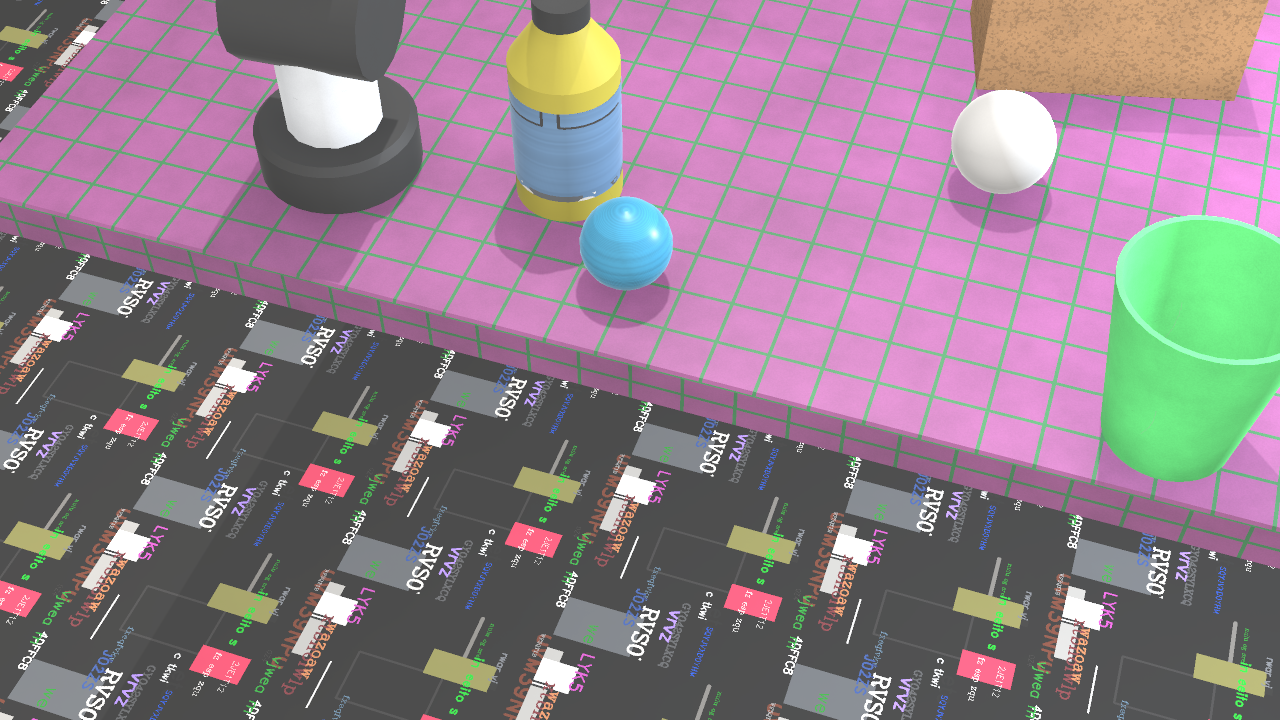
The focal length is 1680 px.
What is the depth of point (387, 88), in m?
0.947
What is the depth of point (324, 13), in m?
0.838
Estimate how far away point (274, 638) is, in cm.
148.5
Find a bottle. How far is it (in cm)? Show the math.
Position in the image: (565, 111)
Opposite edges: (510, 112), (621, 109)
Span in the image = √((621 - 510)² + (112 - 109)²) = 111 px
Real span ≈ 5.8 cm
Depth = focal length × real span / span in the image = 1680 × 5.8 / 111 = 87.8 cm
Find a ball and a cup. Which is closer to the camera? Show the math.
Ball: at (1004, 141), depth ≈ 89.7 cm
Cup: at (1201, 311), depth ≈ 81.3 cm
Depths: 81.3 < 89.7
Answer: cup
